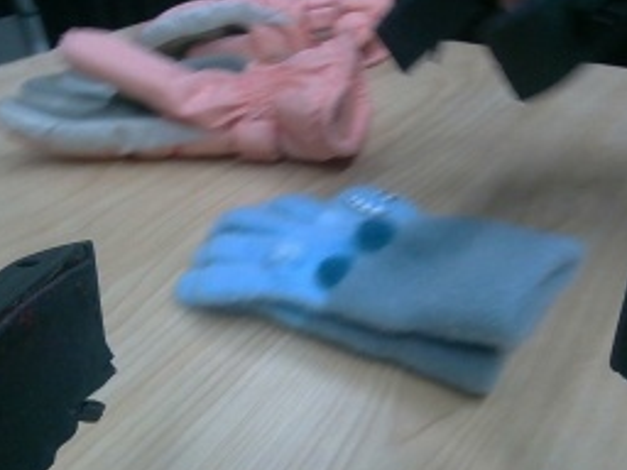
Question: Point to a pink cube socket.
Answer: The camera can't see the pink cube socket from here.

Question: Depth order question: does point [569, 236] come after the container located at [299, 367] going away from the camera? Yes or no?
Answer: I don't see any container in this image.

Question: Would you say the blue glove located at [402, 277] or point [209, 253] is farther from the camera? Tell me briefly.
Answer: Point [209, 253], it's more distant.

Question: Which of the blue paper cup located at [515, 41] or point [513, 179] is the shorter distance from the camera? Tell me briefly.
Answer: I can't spot any blue paper cup.

